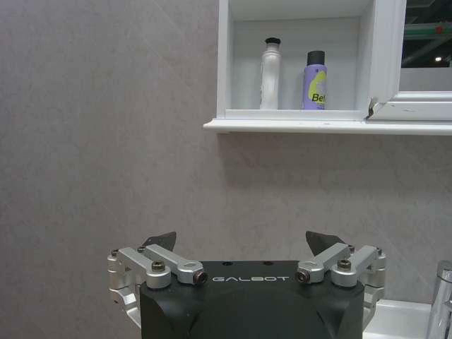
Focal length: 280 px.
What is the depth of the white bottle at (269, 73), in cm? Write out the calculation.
Real size ≈ 3.5 cm
Edges: (261, 73), (279, 73)
Size in pixels = 279 − 261 = 18 px
Depth = focal length × real size / size in pixels = 280 × 3.5 / 18 = 54.4 cm
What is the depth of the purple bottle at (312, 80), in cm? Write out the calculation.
Real size ≈ 4.5 cm
Edges: (303, 80), (326, 80)
Size in pixels = 326 − 303 = 23 px
Depth = focal length × real size / size in pixels = 280 × 4.5 / 23 = 54.8 cm
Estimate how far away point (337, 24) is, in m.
0.578
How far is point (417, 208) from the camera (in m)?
0.585
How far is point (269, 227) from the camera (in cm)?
63.9
